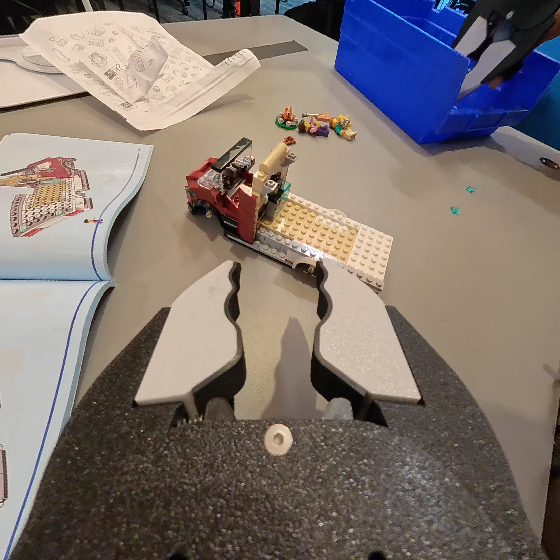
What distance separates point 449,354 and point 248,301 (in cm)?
16.8

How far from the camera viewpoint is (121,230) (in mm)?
201

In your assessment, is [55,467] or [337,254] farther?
[337,254]

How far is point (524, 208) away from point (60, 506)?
48.4 cm

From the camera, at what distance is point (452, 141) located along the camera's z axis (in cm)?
38.7

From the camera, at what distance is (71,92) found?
280 mm

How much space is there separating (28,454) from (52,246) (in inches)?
4.59

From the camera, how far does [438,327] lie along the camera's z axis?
20.2 centimetres

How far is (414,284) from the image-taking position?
0.22m

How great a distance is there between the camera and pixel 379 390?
0.06 metres

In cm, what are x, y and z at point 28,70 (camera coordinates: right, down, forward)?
(-30.8, -25.6, 28.7)

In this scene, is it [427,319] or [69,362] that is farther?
[427,319]

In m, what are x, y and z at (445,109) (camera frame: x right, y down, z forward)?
(0.220, -0.226, 0.312)

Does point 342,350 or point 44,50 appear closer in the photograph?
point 342,350

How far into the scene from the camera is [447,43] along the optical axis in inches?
17.53

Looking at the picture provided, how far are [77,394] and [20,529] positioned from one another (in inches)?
2.20

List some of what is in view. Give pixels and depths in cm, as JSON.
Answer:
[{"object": "grey table", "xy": [454, 303], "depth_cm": 21.8}, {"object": "open instruction booklet", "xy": [54, 212], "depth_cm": 16.4}, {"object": "part-built brick truck", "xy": [272, 212], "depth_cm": 19.9}, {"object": "bin", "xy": [394, 75], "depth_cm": 35.9}, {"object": "crumpled paper bag", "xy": [136, 69], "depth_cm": 27.7}]

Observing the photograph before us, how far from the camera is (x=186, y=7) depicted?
9.734ft
